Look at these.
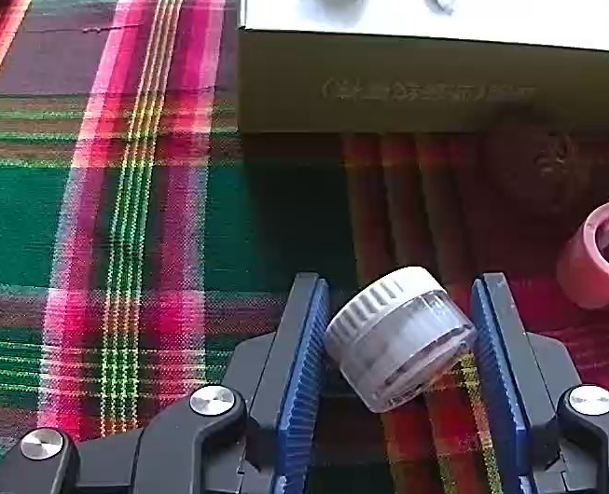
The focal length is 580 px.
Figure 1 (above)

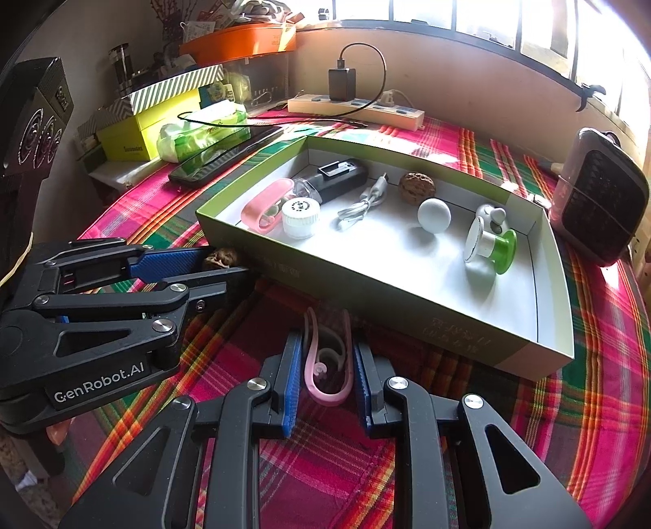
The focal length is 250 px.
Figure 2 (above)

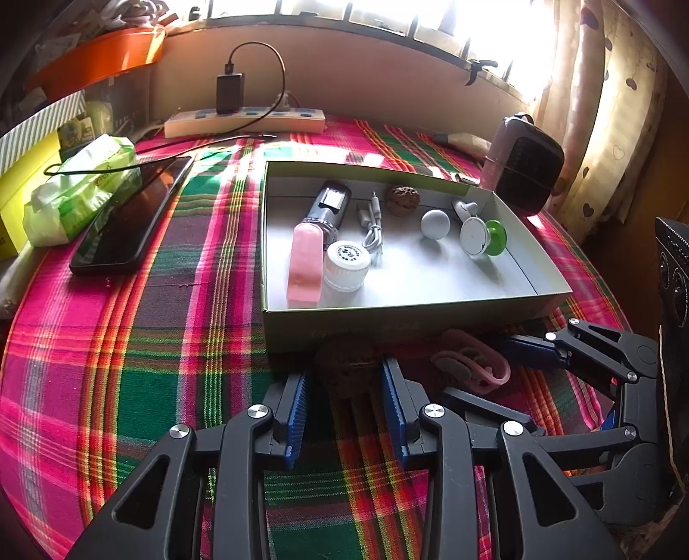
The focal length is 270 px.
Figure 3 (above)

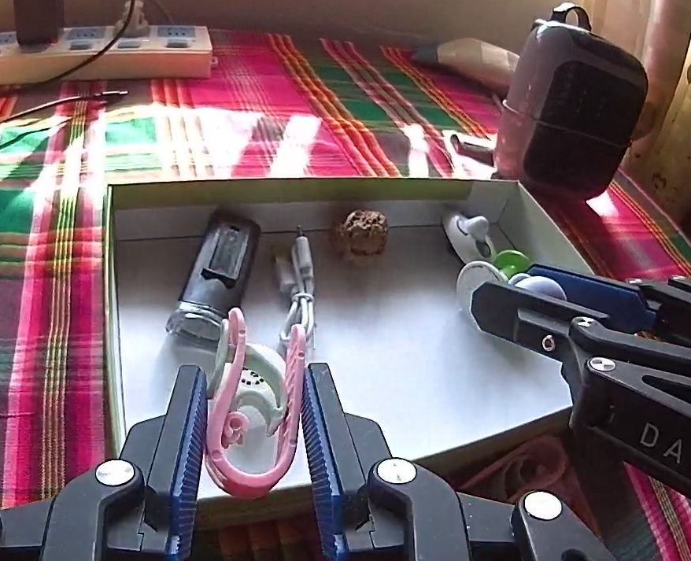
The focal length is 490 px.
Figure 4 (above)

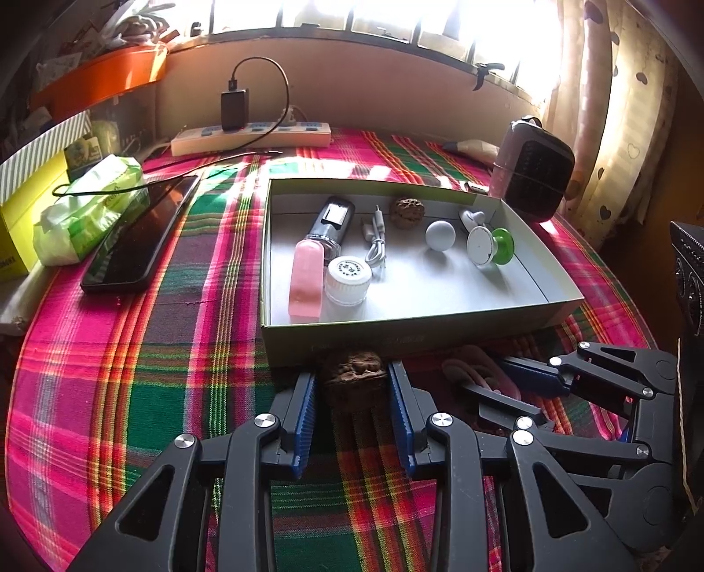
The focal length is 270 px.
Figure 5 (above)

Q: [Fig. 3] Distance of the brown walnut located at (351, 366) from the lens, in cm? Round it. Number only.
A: 11
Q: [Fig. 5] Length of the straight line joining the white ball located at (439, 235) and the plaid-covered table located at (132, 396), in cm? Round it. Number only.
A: 24
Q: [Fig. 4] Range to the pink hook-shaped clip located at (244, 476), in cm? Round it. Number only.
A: 10
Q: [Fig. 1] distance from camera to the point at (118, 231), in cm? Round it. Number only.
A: 14
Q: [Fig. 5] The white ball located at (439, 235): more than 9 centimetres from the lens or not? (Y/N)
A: Y.
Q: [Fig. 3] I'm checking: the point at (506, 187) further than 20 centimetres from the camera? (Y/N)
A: Y.
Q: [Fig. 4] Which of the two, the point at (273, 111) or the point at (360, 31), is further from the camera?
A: point at (360, 31)
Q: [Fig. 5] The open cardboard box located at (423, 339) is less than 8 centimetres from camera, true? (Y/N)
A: N.
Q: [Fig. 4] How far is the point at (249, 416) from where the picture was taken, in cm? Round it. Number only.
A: 12
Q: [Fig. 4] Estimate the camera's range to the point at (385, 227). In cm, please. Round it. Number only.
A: 24
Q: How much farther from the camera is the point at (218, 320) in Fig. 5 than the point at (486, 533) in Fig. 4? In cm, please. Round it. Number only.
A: 8
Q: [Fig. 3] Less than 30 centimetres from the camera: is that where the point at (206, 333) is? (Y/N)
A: Y.
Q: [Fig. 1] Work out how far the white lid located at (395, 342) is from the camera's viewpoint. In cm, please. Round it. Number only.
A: 10
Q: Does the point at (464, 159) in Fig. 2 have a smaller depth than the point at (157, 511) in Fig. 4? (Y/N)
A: N.
